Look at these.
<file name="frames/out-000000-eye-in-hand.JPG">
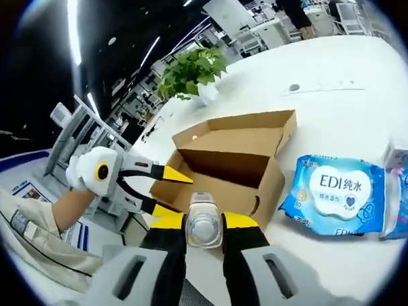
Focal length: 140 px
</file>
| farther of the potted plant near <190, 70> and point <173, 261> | the potted plant near <190, 70> |
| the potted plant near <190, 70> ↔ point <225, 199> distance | 551 mm |
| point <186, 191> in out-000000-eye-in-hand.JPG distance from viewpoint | 402 mm |
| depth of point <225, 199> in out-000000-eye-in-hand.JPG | 301 mm |
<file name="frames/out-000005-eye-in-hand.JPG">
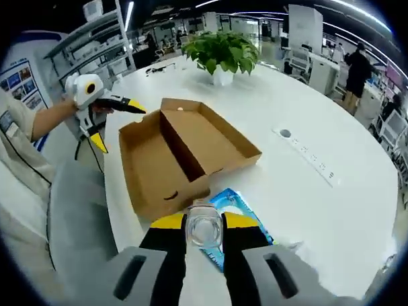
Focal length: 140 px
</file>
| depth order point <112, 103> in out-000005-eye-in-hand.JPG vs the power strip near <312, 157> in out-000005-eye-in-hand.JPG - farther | the power strip near <312, 157> in out-000005-eye-in-hand.JPG |
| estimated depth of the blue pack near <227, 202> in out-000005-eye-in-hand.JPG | 265 mm |
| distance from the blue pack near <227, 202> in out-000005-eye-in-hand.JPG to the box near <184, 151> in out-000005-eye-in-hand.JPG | 154 mm |
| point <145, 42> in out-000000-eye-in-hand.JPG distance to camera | 3321 mm |
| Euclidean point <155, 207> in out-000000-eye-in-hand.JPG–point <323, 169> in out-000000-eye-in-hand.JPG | 265 mm |
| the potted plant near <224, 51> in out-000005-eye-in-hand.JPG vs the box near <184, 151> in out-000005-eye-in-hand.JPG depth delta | 168 mm |
